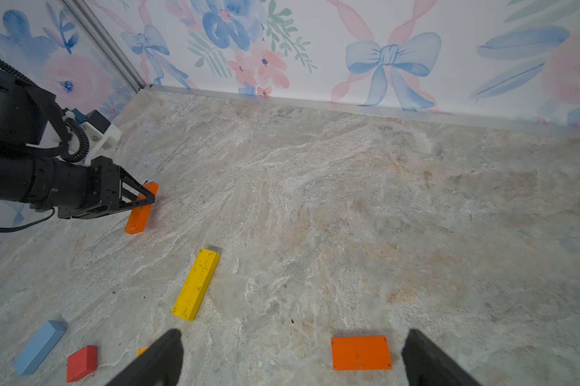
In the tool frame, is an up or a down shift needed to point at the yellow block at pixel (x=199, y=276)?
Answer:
In gripper coordinates, the vertical direction toward the yellow block at pixel (x=199, y=276) is down.
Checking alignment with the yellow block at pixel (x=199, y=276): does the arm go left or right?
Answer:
Left, judging by the image.
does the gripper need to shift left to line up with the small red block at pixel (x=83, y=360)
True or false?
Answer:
true
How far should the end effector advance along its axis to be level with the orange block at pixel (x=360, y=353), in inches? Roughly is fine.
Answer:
Estimated 4 inches.
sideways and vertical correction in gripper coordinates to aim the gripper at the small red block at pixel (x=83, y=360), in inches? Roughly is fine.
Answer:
The gripper should go 11 inches left and 9 inches down.
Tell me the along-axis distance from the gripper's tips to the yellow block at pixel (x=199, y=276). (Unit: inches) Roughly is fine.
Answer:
Still 8 inches.
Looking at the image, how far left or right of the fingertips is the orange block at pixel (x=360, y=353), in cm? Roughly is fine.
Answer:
Just about 7 centimetres right.
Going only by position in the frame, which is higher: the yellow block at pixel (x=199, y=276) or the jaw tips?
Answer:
The yellow block at pixel (x=199, y=276) is higher in the frame.
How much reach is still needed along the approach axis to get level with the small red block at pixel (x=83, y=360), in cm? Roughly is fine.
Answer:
That'd be 13 centimetres.
